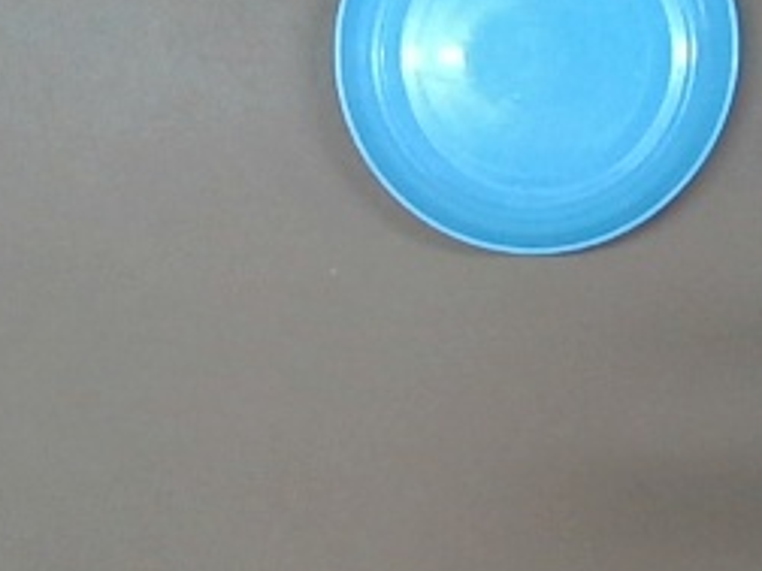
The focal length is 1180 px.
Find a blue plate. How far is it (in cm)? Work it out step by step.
Location: (536, 16)
Endpoints: (337, 48), (736, 48)
Size in the image = 736 − 337 = 399 px
Physical size ≈ 19.8 cm
Depth = focal length × physical size / size in the image = 1180 × 19.8 / 399 = 58.6 cm
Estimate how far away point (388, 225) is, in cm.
61.7
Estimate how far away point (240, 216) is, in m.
0.620
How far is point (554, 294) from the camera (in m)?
0.619
